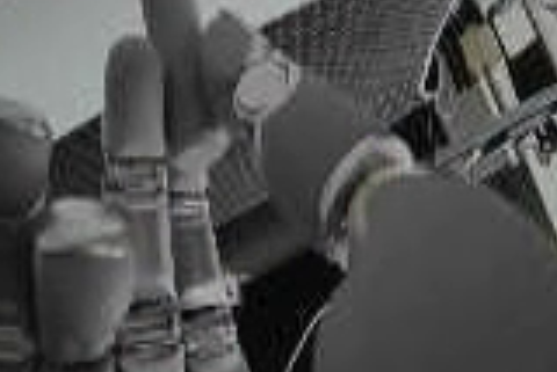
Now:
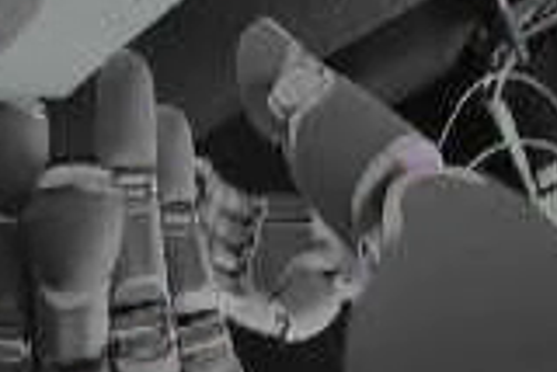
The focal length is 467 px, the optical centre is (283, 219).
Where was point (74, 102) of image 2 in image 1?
out of view
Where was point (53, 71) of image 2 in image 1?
out of view
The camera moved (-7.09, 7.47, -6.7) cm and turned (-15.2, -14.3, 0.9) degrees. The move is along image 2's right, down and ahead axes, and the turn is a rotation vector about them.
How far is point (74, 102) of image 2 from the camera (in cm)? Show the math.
In image 1: out of view, so can't triangulate
Estimated depth ≈ 38.5 cm
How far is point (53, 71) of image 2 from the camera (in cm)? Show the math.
In image 1: out of view, so can't triangulate
Estimated depth ≈ 31.6 cm
